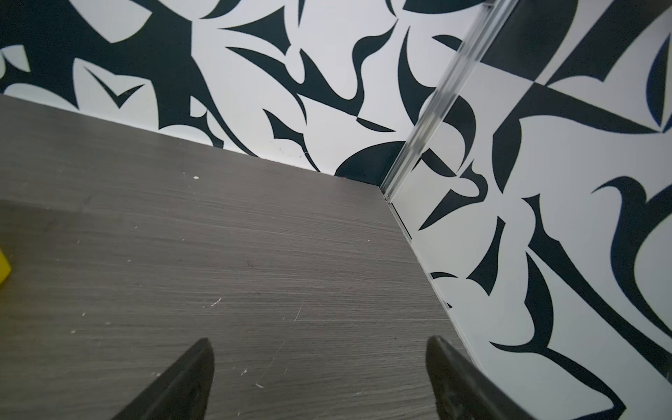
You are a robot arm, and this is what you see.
Work out which of the surface at 581,270 and the surface at 385,401 is closer to the camera.
The surface at 385,401 is nearer.
Work out which of the surface at 430,79 and the surface at 576,330 is closer to the camera.
The surface at 576,330 is nearer.
Work out which of the surface at 604,323 and the surface at 502,92 is closer to the camera.
The surface at 604,323 is nearer.
Camera-to-surface at 465,73 range in cm?
Depth: 45.2 centimetres.
